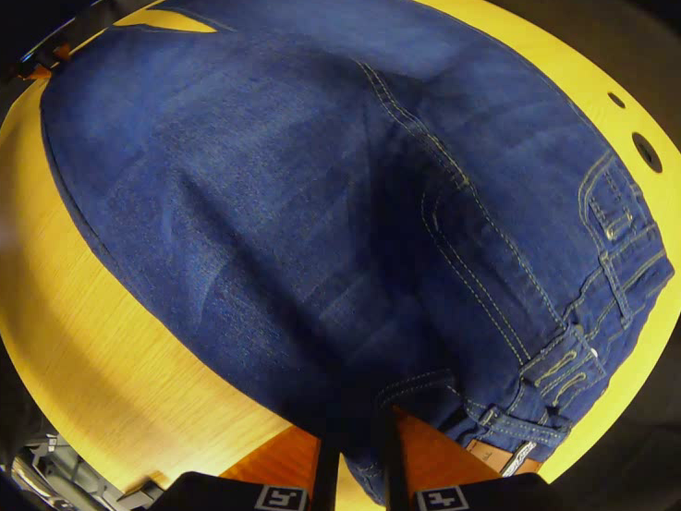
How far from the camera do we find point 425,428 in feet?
0.305

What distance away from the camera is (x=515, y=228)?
4.98 inches

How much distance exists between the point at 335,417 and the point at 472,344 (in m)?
0.067

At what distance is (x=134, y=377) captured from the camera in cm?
12.1

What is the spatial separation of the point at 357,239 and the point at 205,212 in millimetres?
66

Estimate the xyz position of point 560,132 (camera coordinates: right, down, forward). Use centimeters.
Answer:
(14.7, -10.2, 14.4)

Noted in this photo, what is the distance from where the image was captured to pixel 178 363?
0.122m

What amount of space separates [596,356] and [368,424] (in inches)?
4.98

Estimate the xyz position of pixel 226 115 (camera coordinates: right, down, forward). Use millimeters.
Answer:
(-56, -79, 123)

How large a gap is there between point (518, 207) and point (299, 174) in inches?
4.26

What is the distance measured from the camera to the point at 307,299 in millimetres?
115

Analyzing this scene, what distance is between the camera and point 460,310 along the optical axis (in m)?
0.114

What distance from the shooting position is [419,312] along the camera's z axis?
116 mm

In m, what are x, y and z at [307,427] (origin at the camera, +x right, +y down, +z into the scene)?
(-0.015, 0.077, 0.099)

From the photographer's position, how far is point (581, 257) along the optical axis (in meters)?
0.125

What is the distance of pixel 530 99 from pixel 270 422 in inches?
10.92

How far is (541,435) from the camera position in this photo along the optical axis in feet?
0.304

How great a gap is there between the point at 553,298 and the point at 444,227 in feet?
0.229
